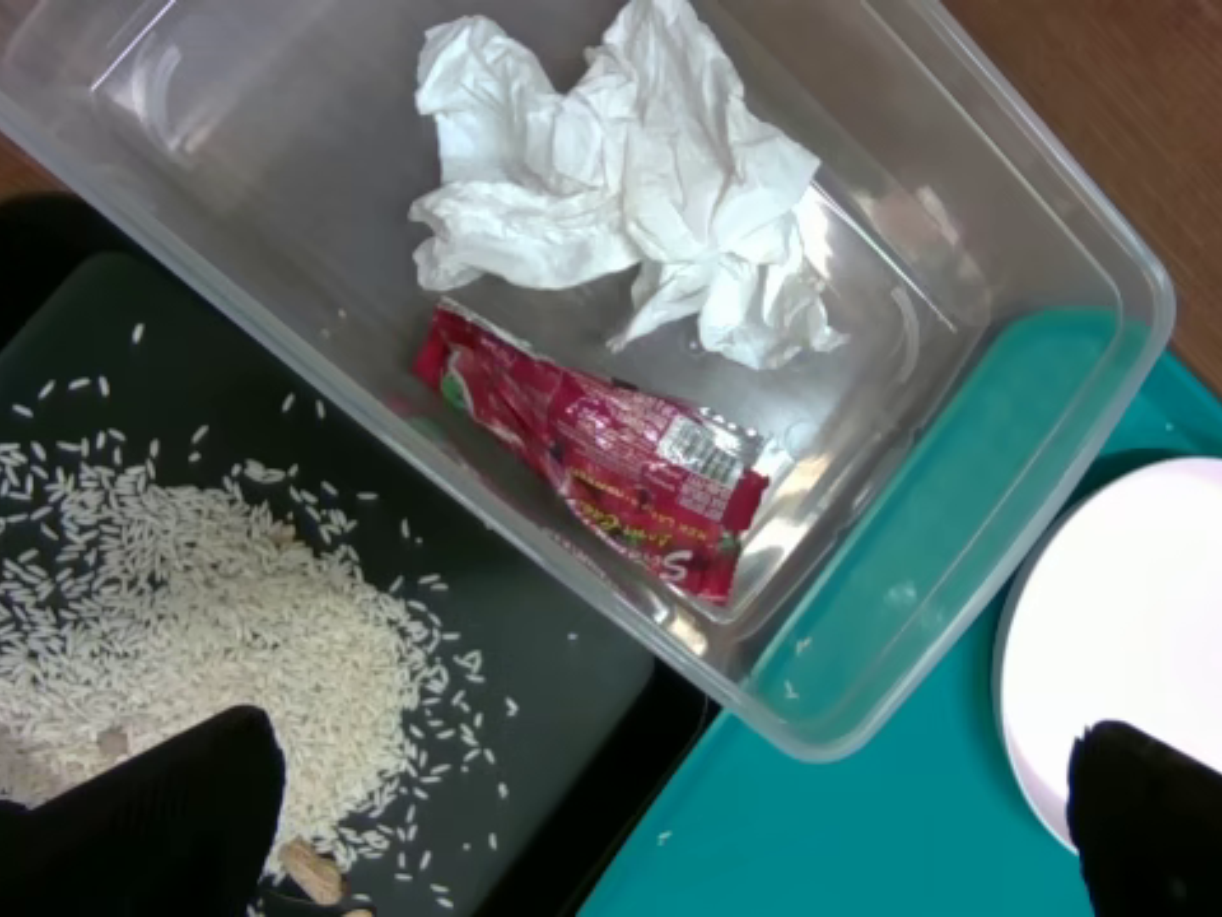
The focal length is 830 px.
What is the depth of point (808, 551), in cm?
33.3
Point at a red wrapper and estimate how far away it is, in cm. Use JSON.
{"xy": [640, 459], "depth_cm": 30.4}
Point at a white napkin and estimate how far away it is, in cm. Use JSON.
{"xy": [622, 174], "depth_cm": 26.2}
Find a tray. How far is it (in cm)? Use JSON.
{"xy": [894, 831], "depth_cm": 35.5}
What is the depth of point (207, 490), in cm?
28.6
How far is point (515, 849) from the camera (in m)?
0.319
